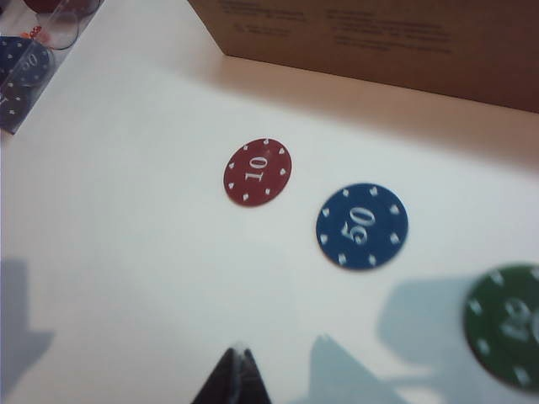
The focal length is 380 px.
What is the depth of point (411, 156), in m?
0.167
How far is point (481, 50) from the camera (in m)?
0.141
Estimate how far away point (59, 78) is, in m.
0.338
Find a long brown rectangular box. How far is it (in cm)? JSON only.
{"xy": [472, 50], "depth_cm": 14.3}
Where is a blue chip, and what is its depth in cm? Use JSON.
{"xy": [362, 223], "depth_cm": 16.4}
